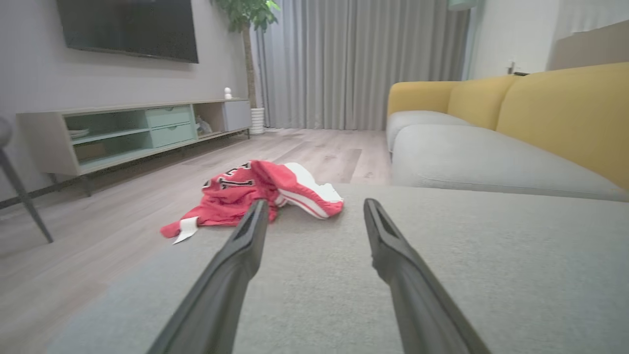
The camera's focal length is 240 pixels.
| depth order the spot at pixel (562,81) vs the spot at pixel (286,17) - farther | the spot at pixel (286,17) |
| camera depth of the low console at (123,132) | 159 centimeters |
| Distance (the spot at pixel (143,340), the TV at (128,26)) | 240 centimeters |
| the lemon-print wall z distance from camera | lemon-print wall not found |
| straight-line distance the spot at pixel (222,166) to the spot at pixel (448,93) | 238 centimeters |
